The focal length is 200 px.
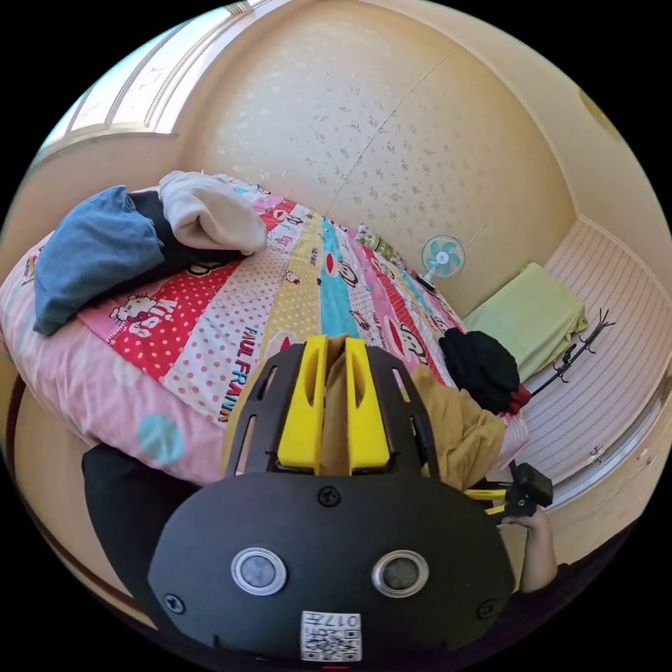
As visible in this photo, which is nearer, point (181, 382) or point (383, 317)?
point (181, 382)

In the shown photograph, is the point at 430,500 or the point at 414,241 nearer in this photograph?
the point at 430,500

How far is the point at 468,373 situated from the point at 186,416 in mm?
830

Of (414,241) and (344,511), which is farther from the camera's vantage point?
(414,241)

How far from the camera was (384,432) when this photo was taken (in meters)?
0.070

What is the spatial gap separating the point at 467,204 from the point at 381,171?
896 mm

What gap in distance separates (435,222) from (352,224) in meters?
0.802

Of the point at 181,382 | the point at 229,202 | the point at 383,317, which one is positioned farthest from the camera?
the point at 383,317

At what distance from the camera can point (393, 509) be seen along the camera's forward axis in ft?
0.140

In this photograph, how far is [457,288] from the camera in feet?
6.722

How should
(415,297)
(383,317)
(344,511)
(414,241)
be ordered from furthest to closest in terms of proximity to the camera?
(414,241)
(415,297)
(383,317)
(344,511)

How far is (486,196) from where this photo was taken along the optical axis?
1282 mm

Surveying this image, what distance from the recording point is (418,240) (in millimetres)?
1666

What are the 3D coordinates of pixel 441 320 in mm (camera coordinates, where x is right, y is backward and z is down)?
(666, -1190, -153)

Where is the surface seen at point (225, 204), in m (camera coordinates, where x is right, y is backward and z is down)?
(-0.269, -0.349, -0.327)

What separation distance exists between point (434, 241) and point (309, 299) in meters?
1.558

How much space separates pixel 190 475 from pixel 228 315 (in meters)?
0.279

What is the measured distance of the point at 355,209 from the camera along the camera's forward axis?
146.3 cm

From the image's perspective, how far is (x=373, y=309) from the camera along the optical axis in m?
0.737

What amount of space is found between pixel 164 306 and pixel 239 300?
0.155 meters

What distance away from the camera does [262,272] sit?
0.491 meters

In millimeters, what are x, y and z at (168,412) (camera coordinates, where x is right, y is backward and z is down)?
(-217, -185, 87)

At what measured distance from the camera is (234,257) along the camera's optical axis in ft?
1.536
